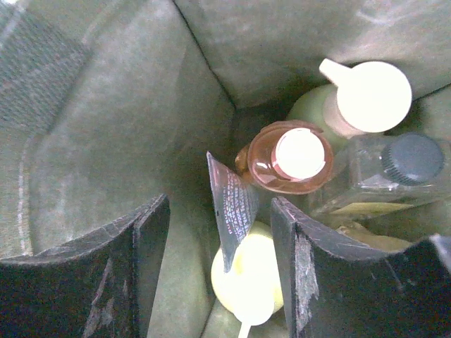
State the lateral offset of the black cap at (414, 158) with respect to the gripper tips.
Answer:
Right 12.6cm
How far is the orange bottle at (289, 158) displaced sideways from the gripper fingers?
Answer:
Right 3.7cm
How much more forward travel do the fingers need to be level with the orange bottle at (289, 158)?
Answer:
About 2.6cm
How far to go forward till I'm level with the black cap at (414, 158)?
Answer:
About 4.0cm
